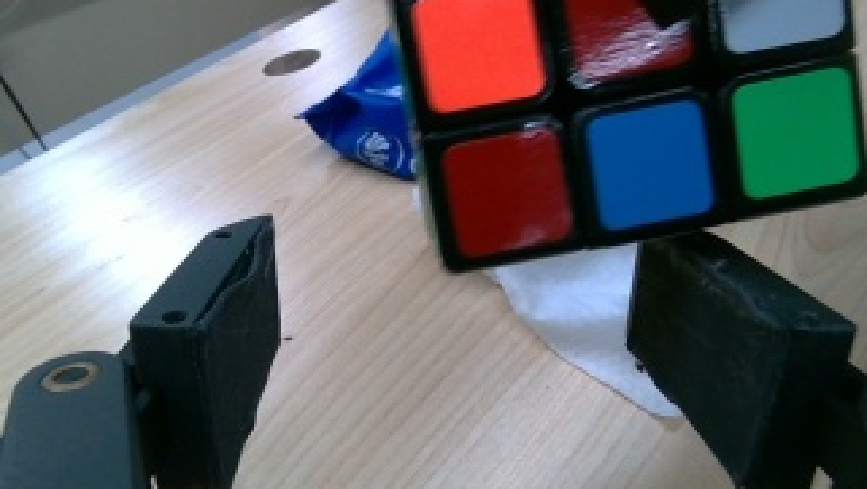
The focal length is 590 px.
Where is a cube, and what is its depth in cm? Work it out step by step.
Location: (638, 101)
Edges: (407, 99), (850, 54)
Size in pixels = √((850 - 407)² + (99 - 54)²) = 445 px
Actual size ≈ 5.9 cm
Distance = focal length × actual size / size in pixels = 590 × 5.9 / 445 = 7.8 cm
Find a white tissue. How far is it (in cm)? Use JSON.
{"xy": [582, 317], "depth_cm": 20.5}
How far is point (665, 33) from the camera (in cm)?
7.8
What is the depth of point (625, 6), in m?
0.078
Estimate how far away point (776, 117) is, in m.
0.079
